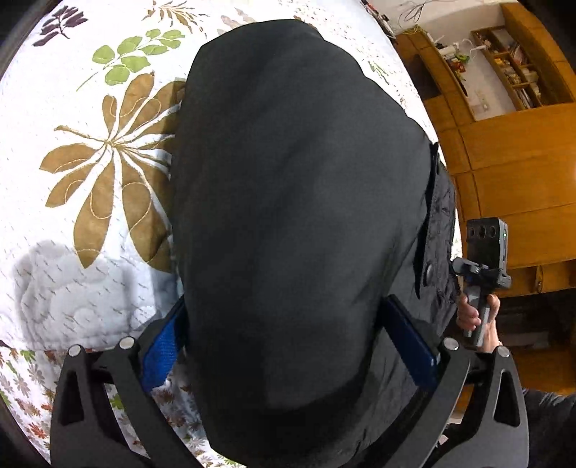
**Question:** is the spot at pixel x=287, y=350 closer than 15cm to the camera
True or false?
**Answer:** true

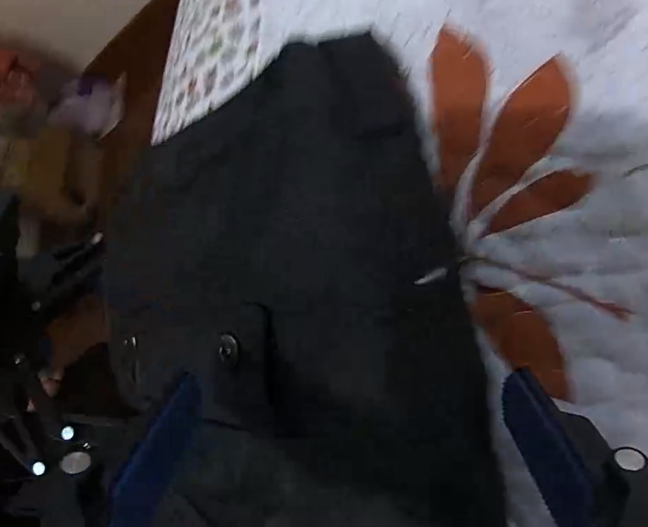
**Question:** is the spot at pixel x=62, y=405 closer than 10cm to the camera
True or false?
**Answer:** false

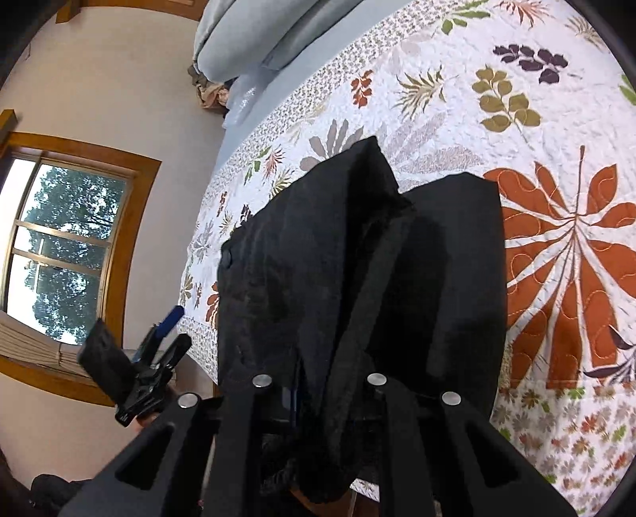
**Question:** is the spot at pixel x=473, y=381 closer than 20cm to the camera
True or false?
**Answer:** true

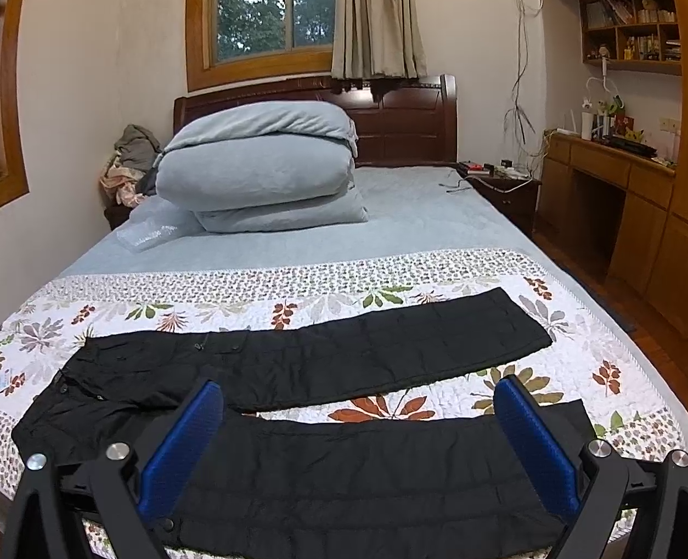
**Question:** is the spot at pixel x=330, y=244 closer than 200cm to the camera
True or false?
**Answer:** true

